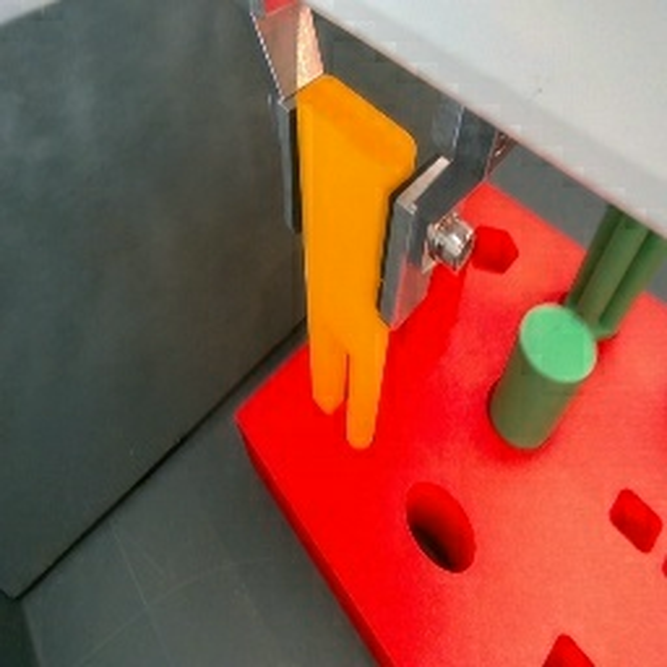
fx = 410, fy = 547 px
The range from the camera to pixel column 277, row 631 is 224 millimeters.
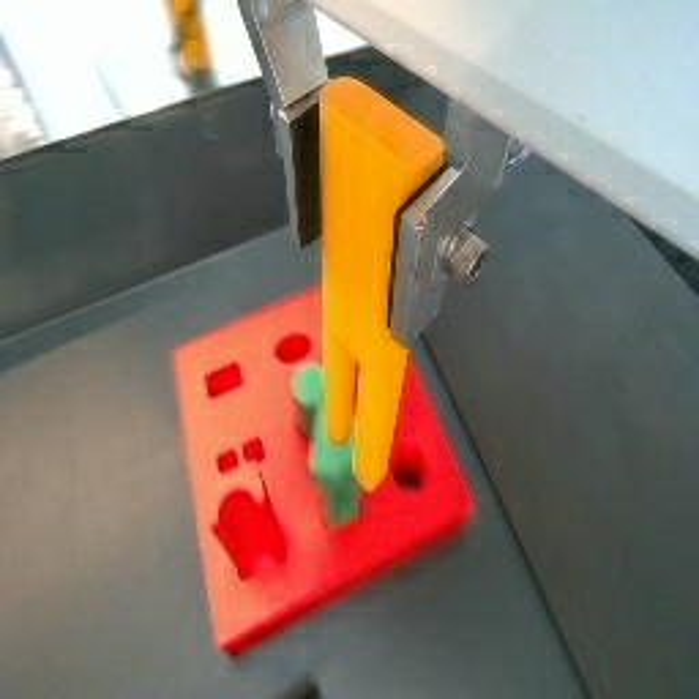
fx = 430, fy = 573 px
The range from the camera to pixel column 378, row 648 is 370 millimeters.
